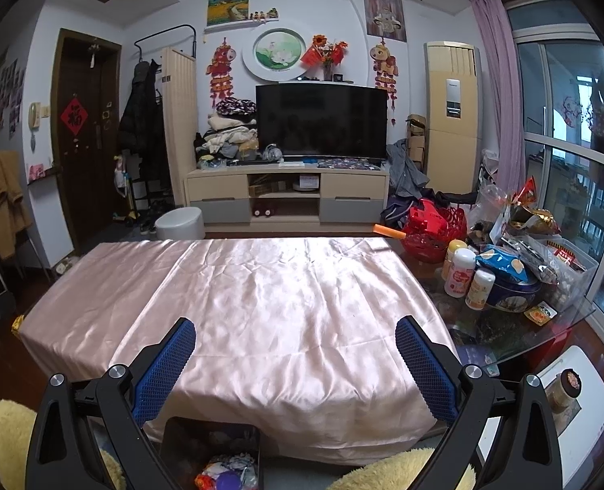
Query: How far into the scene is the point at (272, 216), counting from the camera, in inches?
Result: 72.8in
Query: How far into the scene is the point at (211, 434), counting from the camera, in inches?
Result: 17.6in
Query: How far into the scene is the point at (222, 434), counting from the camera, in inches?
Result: 17.8in
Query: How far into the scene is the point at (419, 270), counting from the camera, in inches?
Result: 23.2in
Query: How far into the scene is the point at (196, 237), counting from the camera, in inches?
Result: 58.5in
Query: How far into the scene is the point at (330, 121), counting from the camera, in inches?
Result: 72.4in
